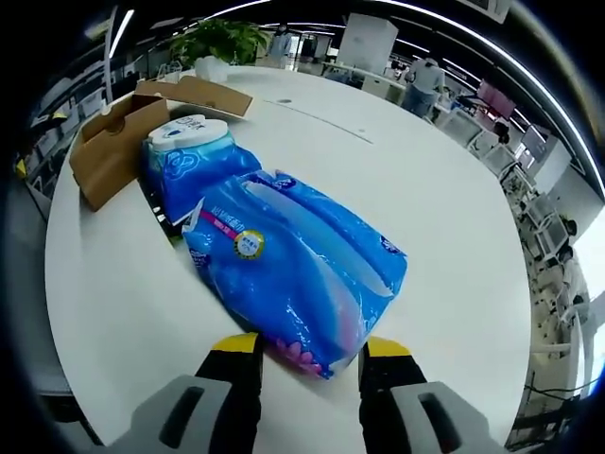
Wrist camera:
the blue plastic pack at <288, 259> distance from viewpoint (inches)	4.0
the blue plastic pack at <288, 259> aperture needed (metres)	0.089
